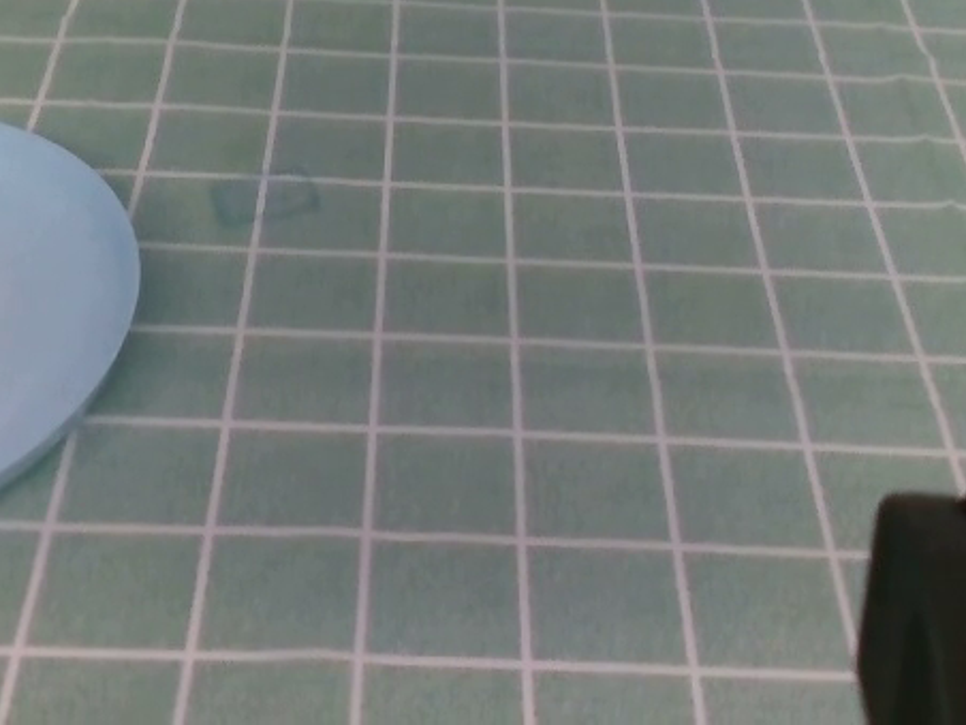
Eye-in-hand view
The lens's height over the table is 35 centimeters.
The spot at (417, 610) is 0 centimeters above the table.
